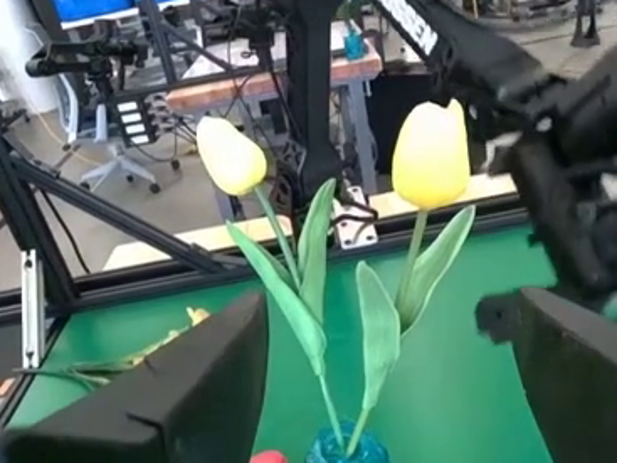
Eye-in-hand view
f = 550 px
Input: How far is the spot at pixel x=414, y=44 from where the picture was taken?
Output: 459 millimetres.
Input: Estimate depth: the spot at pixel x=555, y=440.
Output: 87 millimetres.
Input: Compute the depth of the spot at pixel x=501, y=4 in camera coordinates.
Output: 5446 millimetres.
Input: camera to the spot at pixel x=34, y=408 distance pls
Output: 614 millimetres.
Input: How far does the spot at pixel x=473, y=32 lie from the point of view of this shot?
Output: 434 millimetres.
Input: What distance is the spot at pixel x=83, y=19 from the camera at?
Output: 3714 millimetres.
